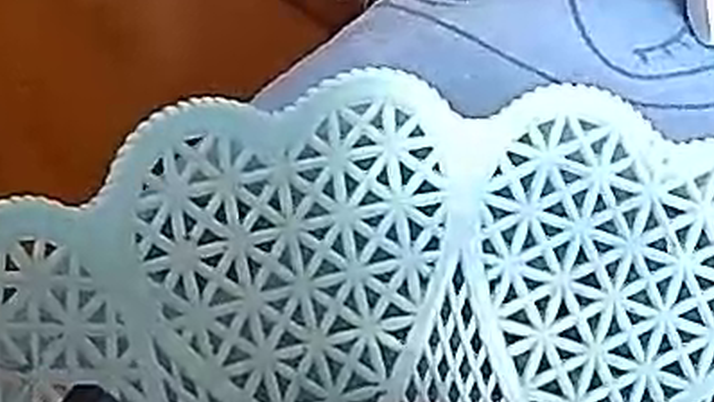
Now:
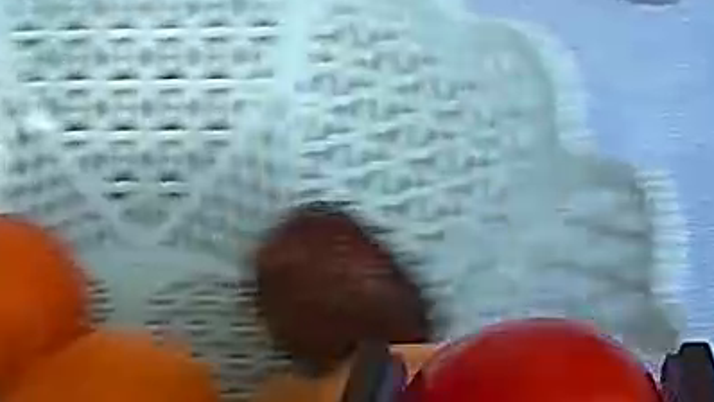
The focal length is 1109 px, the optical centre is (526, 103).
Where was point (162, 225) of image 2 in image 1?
out of view
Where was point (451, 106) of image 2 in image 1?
out of view
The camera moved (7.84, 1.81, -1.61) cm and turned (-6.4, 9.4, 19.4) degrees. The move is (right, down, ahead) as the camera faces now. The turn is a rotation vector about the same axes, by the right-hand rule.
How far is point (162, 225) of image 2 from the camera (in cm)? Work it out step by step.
Same point in image 1: out of view, so can't triangulate
Estimated depth ~ 24.4 cm
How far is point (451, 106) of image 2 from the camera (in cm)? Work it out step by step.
Same point in image 1: out of view, so can't triangulate
Estimated depth ~ 23.0 cm
